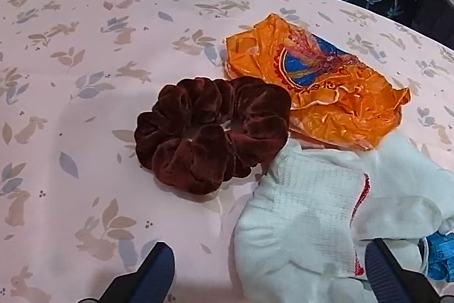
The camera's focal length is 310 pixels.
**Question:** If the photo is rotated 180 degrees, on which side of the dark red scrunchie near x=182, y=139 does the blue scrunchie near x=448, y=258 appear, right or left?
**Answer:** left

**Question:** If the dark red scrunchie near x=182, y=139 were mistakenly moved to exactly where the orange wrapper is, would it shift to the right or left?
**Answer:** right

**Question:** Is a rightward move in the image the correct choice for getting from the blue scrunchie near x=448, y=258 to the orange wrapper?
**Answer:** no

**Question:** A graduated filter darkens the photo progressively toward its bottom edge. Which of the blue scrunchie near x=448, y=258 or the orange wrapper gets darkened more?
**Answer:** the blue scrunchie

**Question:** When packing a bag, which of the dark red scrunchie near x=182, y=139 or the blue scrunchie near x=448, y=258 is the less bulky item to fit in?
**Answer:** the blue scrunchie

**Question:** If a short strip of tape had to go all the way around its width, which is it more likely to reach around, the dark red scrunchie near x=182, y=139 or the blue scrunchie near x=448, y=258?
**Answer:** the blue scrunchie

